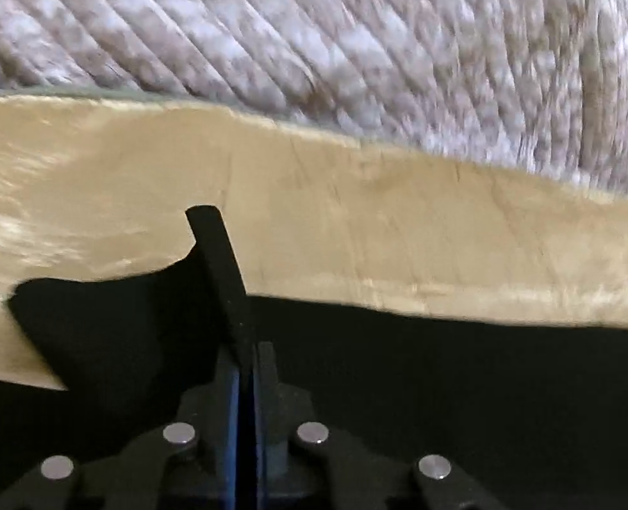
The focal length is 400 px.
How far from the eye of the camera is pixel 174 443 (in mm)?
69

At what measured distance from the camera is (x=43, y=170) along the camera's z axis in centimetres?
22.3

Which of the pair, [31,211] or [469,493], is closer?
[469,493]

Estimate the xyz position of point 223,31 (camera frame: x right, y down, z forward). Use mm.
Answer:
(-75, -205, 312)

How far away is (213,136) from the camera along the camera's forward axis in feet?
0.945

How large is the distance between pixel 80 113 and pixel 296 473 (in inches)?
12.73

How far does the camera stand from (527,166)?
47.8 centimetres

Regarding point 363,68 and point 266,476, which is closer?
point 266,476

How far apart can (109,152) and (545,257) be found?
358mm

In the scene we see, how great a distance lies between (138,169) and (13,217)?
91 mm

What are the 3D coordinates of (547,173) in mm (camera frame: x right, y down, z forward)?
(347, -114, 496)

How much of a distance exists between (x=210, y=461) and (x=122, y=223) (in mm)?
176

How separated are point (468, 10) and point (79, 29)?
0.376 metres

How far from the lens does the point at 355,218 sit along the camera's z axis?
0.878 feet

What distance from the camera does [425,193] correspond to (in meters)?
0.314

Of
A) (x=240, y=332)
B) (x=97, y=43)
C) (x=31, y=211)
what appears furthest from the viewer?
(x=97, y=43)

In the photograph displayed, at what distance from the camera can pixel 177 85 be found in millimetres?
328

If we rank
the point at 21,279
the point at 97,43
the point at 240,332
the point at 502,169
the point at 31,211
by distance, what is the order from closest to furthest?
1. the point at 240,332
2. the point at 21,279
3. the point at 31,211
4. the point at 97,43
5. the point at 502,169

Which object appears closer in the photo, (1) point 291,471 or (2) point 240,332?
(1) point 291,471

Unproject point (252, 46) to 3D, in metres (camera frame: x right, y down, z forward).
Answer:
(-0.050, -0.192, 0.324)

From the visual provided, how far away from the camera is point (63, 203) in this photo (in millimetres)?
210

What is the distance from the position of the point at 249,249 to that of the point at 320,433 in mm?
150

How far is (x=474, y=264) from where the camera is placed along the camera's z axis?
26.3cm
